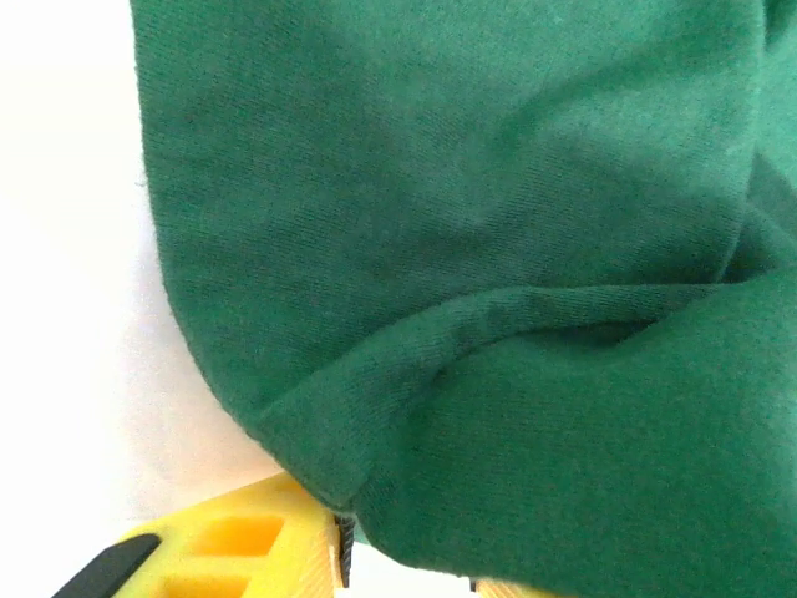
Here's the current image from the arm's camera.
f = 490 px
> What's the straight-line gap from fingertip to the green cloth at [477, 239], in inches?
1.9 inches
